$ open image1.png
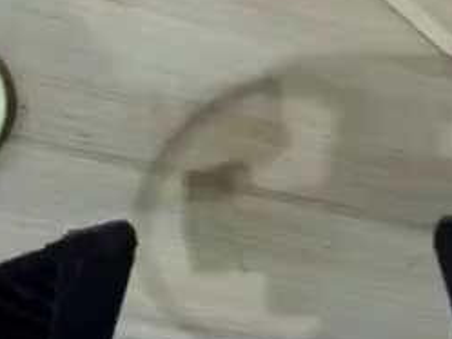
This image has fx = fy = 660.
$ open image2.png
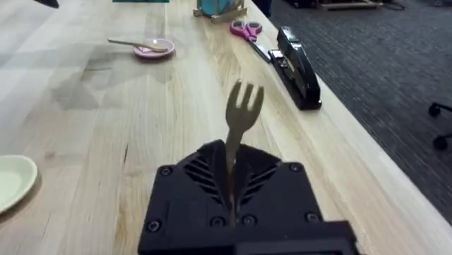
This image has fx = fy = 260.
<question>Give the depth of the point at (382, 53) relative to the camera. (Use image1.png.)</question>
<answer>15 in</answer>
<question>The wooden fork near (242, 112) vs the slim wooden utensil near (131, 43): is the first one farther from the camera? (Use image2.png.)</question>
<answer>no</answer>
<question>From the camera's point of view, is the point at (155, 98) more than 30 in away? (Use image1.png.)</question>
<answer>no</answer>
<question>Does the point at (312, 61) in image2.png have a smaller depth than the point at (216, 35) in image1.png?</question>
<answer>no</answer>
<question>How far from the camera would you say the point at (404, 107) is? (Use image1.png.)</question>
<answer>15 in</answer>
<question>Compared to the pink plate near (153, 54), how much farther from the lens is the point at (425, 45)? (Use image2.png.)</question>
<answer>87 in</answer>
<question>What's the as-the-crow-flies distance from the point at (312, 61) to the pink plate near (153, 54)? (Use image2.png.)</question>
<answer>82 in</answer>
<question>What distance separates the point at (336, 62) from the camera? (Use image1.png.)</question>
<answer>15 in</answer>
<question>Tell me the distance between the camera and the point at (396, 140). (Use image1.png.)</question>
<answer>15 in</answer>
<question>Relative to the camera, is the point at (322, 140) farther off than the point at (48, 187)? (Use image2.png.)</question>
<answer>yes</answer>
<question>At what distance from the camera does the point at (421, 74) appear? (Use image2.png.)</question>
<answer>88 in</answer>
